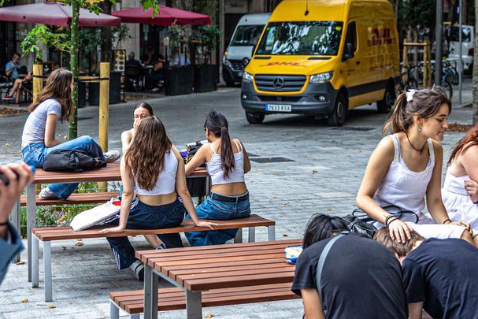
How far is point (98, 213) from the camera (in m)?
7.496
